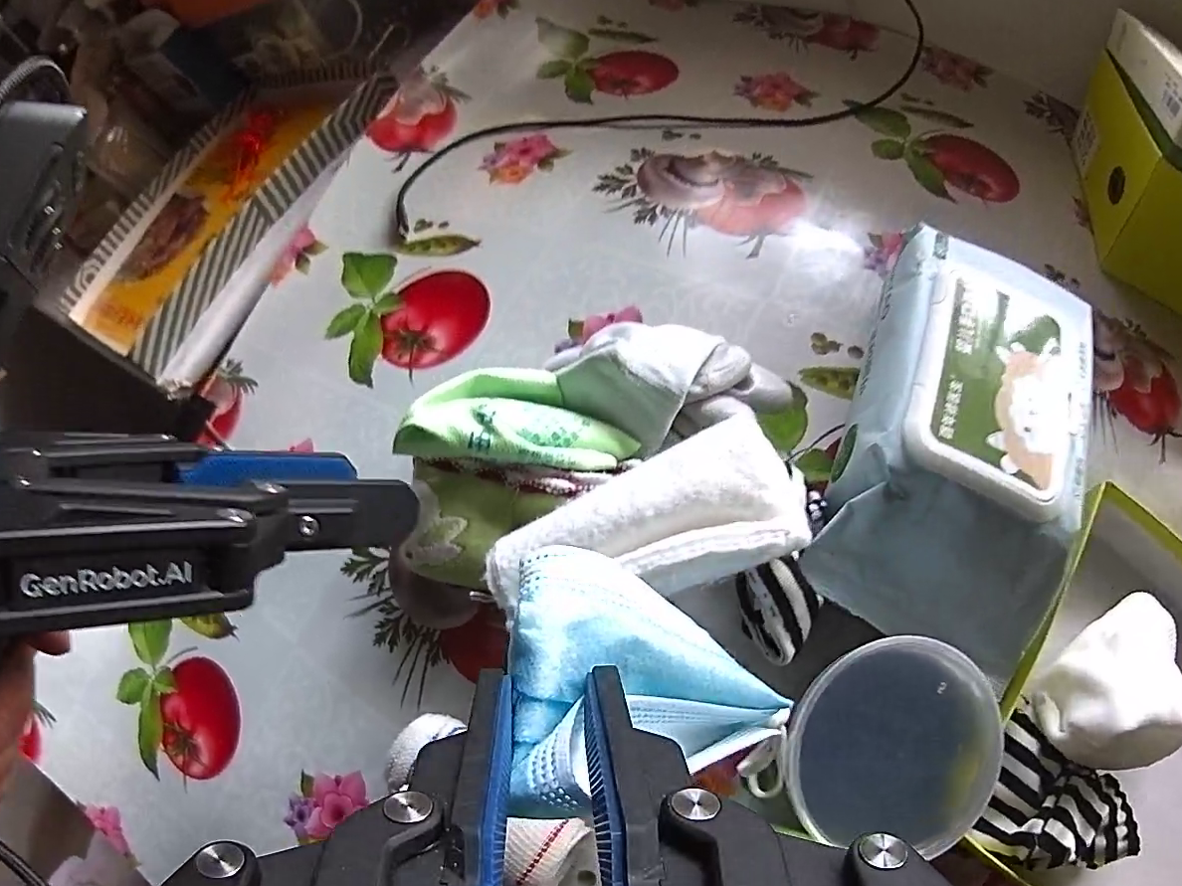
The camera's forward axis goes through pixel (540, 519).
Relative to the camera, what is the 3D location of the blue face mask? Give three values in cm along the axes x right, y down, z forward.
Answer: (1.0, 2.0, 14.1)
